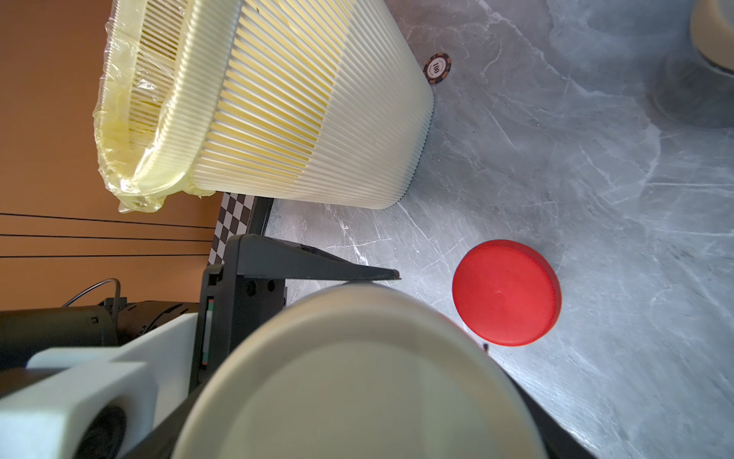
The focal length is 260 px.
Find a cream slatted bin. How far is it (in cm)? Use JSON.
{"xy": [317, 119], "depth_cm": 20.5}
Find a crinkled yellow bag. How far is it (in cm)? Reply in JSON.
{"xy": [119, 138], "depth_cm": 25.7}
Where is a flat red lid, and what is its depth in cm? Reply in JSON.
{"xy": [506, 291], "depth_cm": 17.8}
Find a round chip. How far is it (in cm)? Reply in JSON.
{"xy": [436, 67], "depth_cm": 36.9}
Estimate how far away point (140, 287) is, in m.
0.62
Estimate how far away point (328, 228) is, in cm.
47.6
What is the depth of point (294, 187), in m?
0.23
